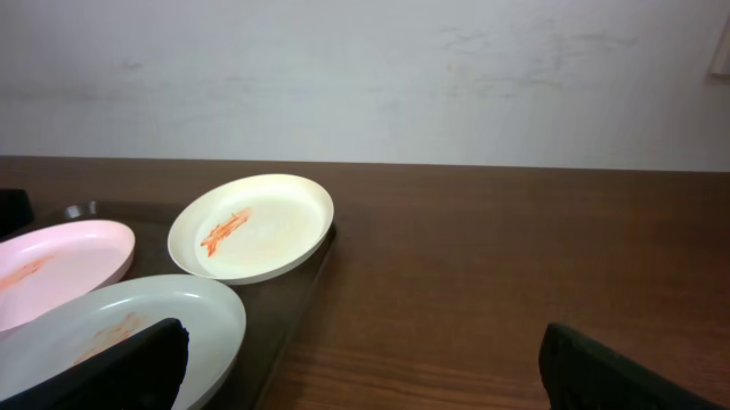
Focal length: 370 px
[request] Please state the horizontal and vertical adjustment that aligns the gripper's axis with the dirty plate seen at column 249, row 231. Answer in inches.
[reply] left: 5.4 in, down: 5.6 in
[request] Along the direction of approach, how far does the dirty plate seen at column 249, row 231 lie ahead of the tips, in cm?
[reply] 31.5 cm
